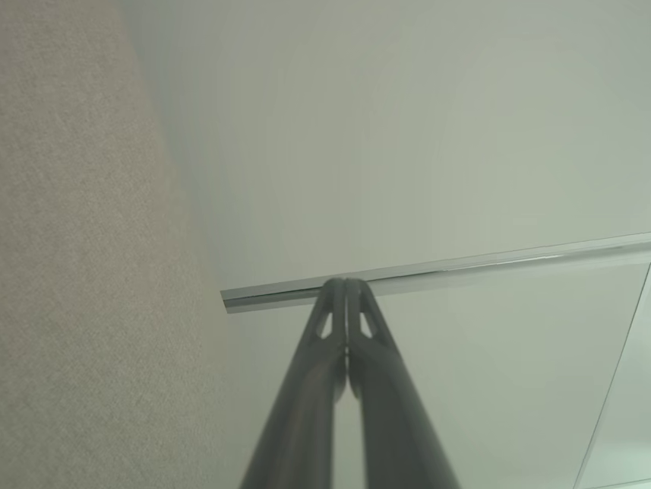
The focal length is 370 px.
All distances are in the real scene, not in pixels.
The point at column 108, row 465 lies at a distance from the point at column 79, row 127 of about 20.7 centimetres.
Weighing the point at column 79, row 127 against the point at column 374, row 134 for camera distance, the nearer is the point at column 79, row 127.
Weighing the point at column 612, row 384 against the point at column 443, row 191 for camera distance, the nearer is the point at column 443, row 191.
The vector from the point at column 491, row 187 to the point at column 612, row 384 has a length of 75.5 centimetres.
In the real scene, the point at column 443, row 191 and the point at column 79, row 288 are separated by 64.6 centimetres, point to point.
